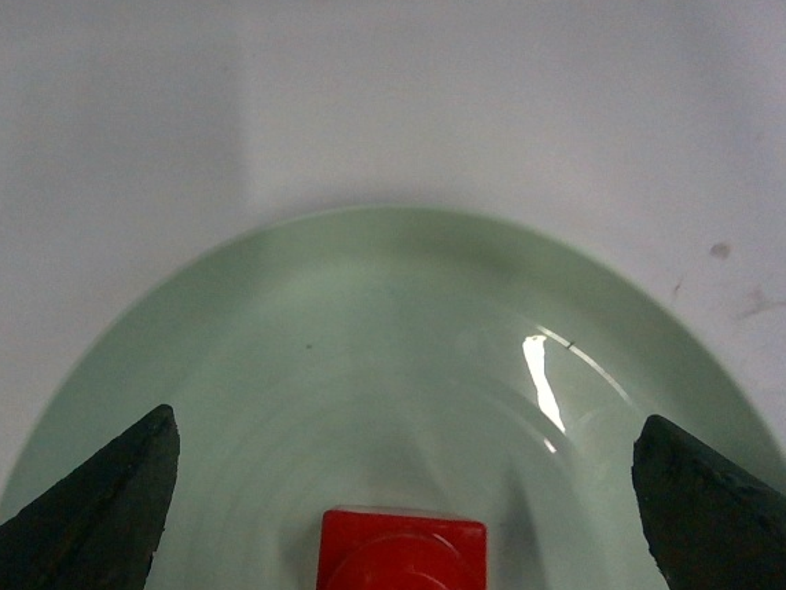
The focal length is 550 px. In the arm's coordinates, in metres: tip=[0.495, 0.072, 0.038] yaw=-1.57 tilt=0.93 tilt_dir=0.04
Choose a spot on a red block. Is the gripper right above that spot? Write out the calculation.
Red block: pixel (400, 570)
Spot straight below the gripper: (401, 454)
Error right in the image: about -0.001 m
Error up in the image: about -0.025 m
Image right, in the arm's axes = (cos(yaw), sin(yaw)) = (cos(-1.57), sin(-1.57)) = (0.001, -1.000)
Image up, in the arm's axes = (-sin(yaw), cos(yaw)) = (1.000, 0.001)
Move = error right * image right + error up * image up = -0.001 * (0.001, -1.000) + (-0.025) * (1.000, 0.001) = (-0.025, 0.001) m
Target = tip + move = (0.495, 0.072) + (-0.025, 0.001) = (0.470, 0.073) m
Length of the move = sqrt((-0.025)^2 + 0.001^2) = 0.025 m
Lined up (within 0.02 m)? 0.025 >= 0.02, so no
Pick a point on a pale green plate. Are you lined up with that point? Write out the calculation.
Pale green plate: pixel (360, 317)
Spot straight below the gripper: (401, 454)
Error right in the image: about -0.011 m
Error up in the image: about 0.036 m
Image right, in the arm's axes = (cos(yaw), sin(yaw)) = (cos(-1.57), sin(-1.57)) = (0.001, -1.000)
Image up, in the arm's axes = (-sin(yaw), cos(yaw)) = (1.000, 0.001)
Move = error right * image right + error up * image up = -0.011 * (0.001, -1.000) + 0.036 * (1.000, 0.001) = (0.036, 0.011) m
Target = tip + move = (0.495, 0.072) + (0.036, 0.011) = (0.531, 0.083) m
Length of the move = sqrt(0.036^2 + 0.011^2) = 0.038 m
Lined up (within 0.02 m)? 0.038 >= 0.02, so no
